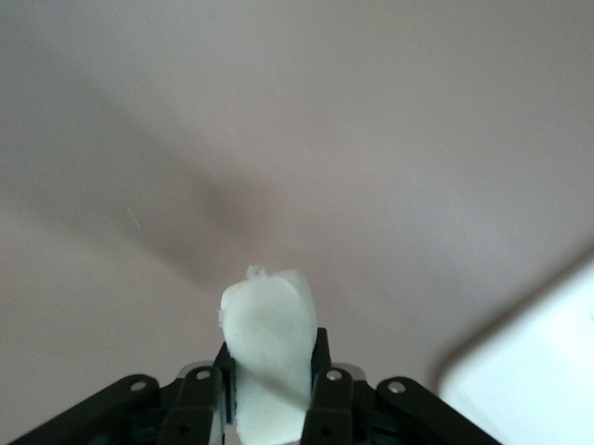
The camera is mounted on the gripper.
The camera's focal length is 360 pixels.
### Say how far the bun at pixel (268,348) is from point (550,152). Measure in mm.
205

### How far does the camera sit from point (550,152)? Measure in mm.
217

### Do you think point (95,285) or the bun at pixel (268,348) is closer to the camera?
bun at pixel (268,348)

### depth of point (148,430)
Measure in mm.
106

### Please tell me the depth of point (40,379) as seen from the camera. Measure in mm.
237

